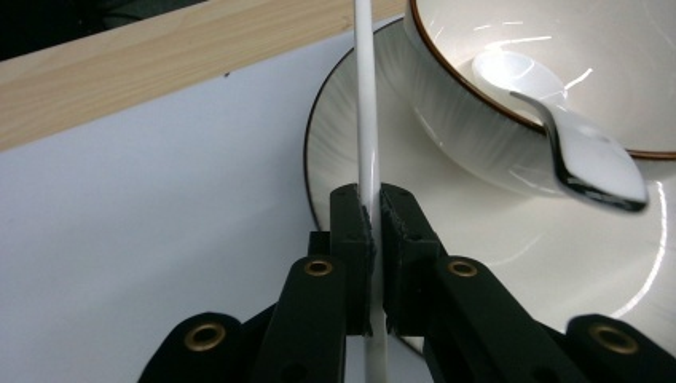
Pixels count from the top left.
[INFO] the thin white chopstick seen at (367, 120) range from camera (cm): 11.5
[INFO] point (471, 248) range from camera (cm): 14.8
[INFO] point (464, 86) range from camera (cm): 9.9
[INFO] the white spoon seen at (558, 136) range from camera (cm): 7.6
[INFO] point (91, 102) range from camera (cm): 21.4
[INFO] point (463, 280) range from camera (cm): 6.6
